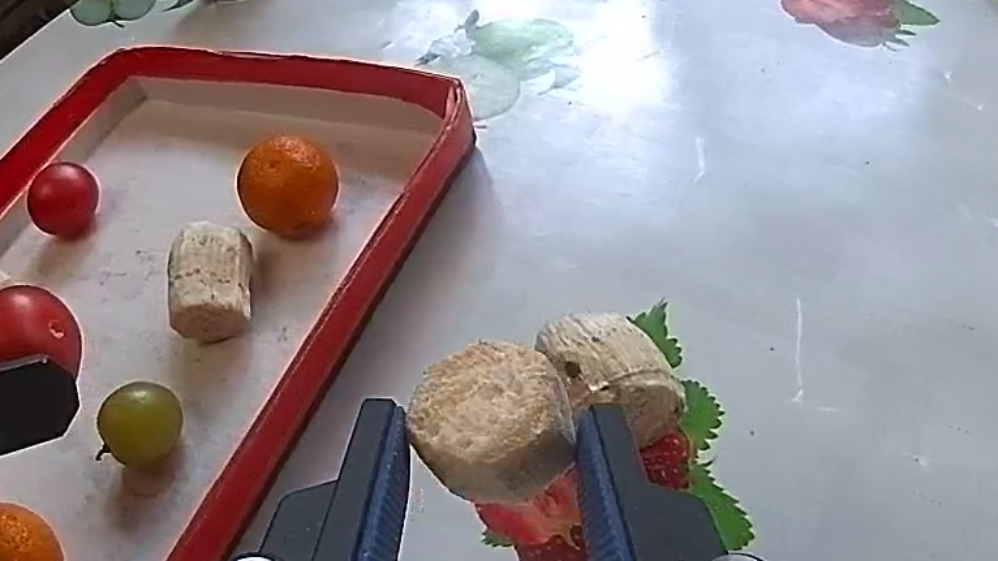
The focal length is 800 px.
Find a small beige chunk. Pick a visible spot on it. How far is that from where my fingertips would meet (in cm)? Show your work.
Where the fingertips would meet: at (492, 439), depth ~ 12.9 cm
Small beige chunk: at (490, 417), depth ~ 11.7 cm
Ahead = object depth - fingertip depth = 11.7 - 12.9 = -1.2 cm
Right of the fingertips ~ 0.0 cm
Down from the fingertips ~ -0.7 cm
Straight-line distance = sqrt(ahead**2 + right**2 + down**2) = sqrt((-1.2)**2 + 0.0**2 + (-0.7)**2) = 1.4 cm
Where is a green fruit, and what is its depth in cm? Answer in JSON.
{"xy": [142, 417], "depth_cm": 22.0}
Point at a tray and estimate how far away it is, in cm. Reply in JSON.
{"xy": [164, 124], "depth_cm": 36.3}
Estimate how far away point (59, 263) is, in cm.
30.7
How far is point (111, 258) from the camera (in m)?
0.30
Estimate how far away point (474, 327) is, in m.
0.25
